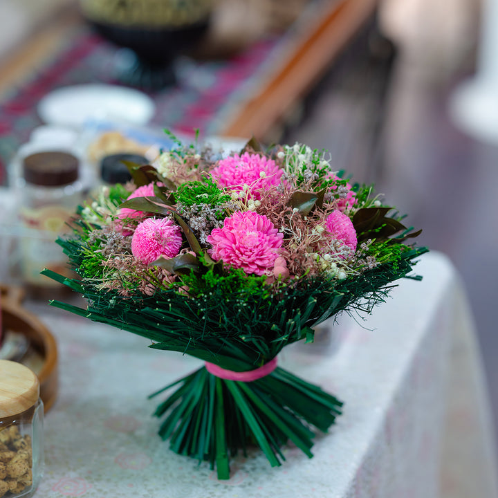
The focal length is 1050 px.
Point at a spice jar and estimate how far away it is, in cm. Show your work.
Position in the image: (45, 213)
Edge pixels: (34, 296), (54, 151)
Size in the image = √((54 - 34)² + (296 - 151)²) = 146 px
Actual size ≈ 15.5 cm
Depth = focal length × actual size / size in the image = 1050 × 15.5 / 146 = 111.5 cm
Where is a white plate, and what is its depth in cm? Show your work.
Position in the image: (95, 105)
Edge pixels: (39, 105), (153, 104)
Size in the image = √((153 - 39)² + (105 - 104)²) = 114 px
Actual size ≈ 17.1 cm
Depth = focal length × actual size / size in the image = 1050 × 17.1 / 114 = 157.5 cm
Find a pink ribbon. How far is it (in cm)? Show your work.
Position in the image: (242, 375)
Edge pixels: (209, 373), (276, 367)
Size in the image = √((276 - 209)² + (373 - 367)²) = 67 px
Actual size ≈ 5.7 cm
Depth = focal length × actual size / size in the image = 1050 × 5.7 / 67 = 89.3 cm
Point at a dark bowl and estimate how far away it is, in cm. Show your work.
Position in the image: (151, 50)
Edge pixels: (104, 38), (202, 38)
Size in the image = 202 - 104 = 98 px
Actual size ≈ 16.5 cm
Depth = focal length × actual size / size in the image = 1050 × 16.5 / 98 = 176.8 cm
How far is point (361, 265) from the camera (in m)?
0.83
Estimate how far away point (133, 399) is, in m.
1.00
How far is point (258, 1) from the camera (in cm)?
213.4
